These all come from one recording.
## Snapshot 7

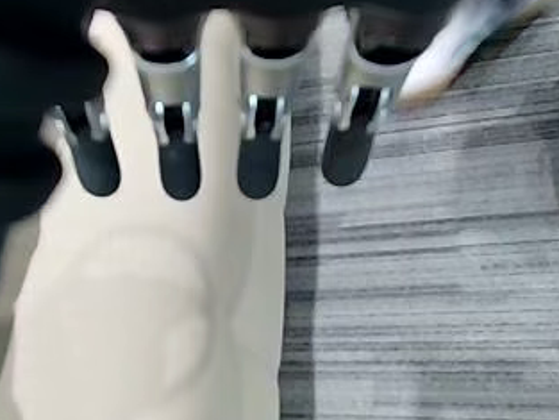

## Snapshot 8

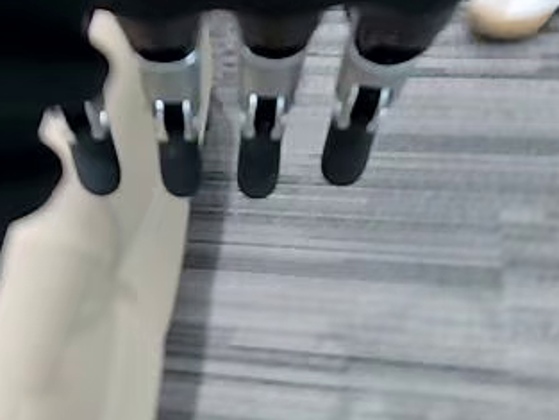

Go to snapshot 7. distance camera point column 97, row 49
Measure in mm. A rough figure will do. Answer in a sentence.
That's 66 millimeters.
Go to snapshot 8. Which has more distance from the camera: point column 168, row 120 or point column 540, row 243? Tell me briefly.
Farther: point column 540, row 243
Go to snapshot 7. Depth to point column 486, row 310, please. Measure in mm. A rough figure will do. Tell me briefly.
668 millimeters, roughly.
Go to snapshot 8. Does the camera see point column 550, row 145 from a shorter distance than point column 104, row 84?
no
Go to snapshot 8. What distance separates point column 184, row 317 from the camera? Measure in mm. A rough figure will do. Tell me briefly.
718 millimeters from the camera.
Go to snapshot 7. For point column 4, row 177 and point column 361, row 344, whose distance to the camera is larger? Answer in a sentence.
I think point column 361, row 344.
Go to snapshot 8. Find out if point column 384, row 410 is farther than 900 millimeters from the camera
no
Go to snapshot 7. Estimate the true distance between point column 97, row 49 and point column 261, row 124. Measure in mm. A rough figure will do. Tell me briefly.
Straight line: 98 millimeters.
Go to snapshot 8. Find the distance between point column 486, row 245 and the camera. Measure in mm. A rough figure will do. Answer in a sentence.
The camera is 732 millimeters from point column 486, row 245.
